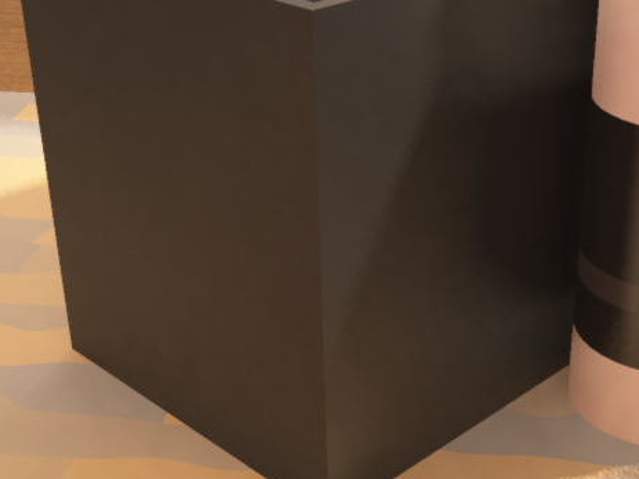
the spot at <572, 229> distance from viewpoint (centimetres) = 55.3
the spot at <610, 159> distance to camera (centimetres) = 48.8
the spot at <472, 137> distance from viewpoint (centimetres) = 47.6
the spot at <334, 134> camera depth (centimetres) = 41.9
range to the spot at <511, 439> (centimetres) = 53.7
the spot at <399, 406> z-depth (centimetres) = 50.0
